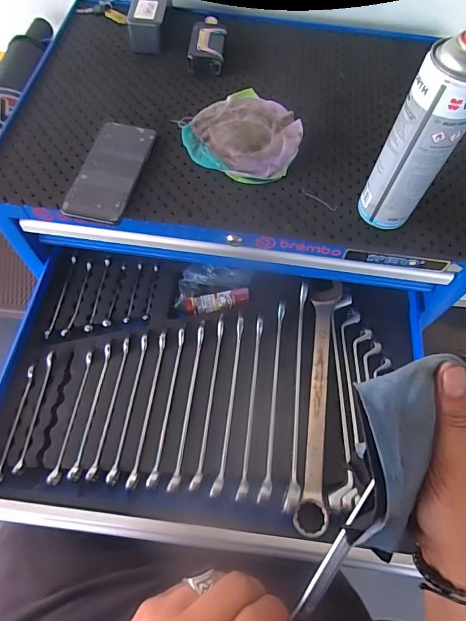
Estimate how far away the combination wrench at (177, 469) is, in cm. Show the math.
Opposite edges: (204, 322), (171, 492)
Actual size across the view ≈ 23.6 cm
Apparent size = √((204 - 171)² + (492 - 322)²) = 173 px
Focal length ≈ 400 px
Distance from the camera = focal length · actual size / apparent size = 400 · 23.6 / 173 = 54.6 cm
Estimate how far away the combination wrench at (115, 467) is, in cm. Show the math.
Opposite edges: (147, 335), (110, 485)
Actual size across the view ≈ 21.3 cm
Apparent size = √((147 - 110)² + (485 - 335)²) = 154 px
Distance from the camera = focal length · actual size / apparent size = 400 · 21.3 / 154 = 55.3 cm
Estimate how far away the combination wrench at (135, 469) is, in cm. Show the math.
Opposite edges: (165, 332), (130, 489)
Actual size across the view ≈ 22.2 cm
Apparent size = √((165 - 130)² + (489 - 332)²) = 161 px
Distance from the camera = focal length · actual size / apparent size = 400 · 22.2 / 161 = 55.2 cm
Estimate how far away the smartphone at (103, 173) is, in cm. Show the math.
Opposite edges: (130, 125), (87, 220)
Actual size across the view ≈ 13.4 cm
Apparent size = √((130 - 87)² + (220 - 125)²) = 104 px
Distance from the camera = focal length · actual size / apparent size = 400 · 13.4 / 104 = 51.5 cm
